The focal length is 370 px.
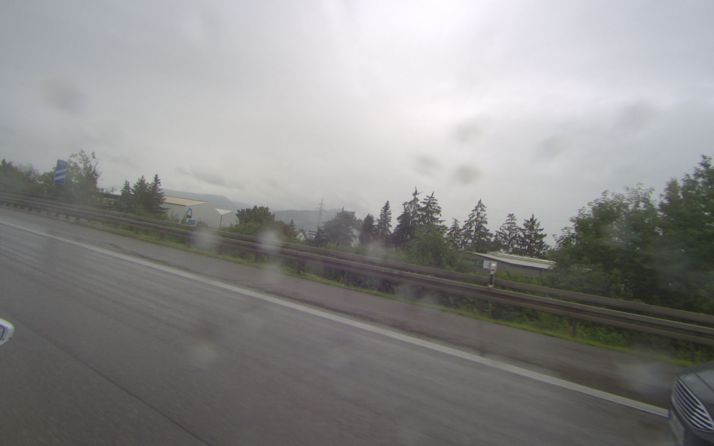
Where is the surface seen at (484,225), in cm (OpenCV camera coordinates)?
(2528, -137, 7350)

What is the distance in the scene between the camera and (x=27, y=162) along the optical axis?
2348cm

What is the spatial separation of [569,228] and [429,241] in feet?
22.5

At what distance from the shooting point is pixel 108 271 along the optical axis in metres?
7.65

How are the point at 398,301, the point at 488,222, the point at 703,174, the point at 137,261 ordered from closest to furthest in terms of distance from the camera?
1. the point at 398,301
2. the point at 137,261
3. the point at 703,174
4. the point at 488,222

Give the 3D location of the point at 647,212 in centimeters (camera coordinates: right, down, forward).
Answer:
(1003, -69, 1272)

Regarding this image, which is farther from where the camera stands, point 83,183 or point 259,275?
point 83,183

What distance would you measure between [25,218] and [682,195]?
3510cm

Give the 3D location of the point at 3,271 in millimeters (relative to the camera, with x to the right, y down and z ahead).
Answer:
(-6346, 658, 6560)

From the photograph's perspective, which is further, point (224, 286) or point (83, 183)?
point (83, 183)

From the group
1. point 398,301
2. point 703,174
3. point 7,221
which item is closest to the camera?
point 398,301

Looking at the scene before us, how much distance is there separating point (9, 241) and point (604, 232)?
32572 mm

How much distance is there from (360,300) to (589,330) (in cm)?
979

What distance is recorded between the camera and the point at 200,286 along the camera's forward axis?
7.69m

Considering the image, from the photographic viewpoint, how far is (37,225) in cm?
2395

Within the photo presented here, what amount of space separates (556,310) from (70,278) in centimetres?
973

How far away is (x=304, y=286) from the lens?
31.5ft

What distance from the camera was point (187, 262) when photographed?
11.1 m

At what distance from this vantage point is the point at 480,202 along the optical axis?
239 feet

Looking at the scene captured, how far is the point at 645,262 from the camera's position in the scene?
40.6 feet

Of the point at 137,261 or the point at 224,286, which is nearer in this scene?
the point at 224,286

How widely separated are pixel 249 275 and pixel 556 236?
45.7ft

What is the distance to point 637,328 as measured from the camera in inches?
287
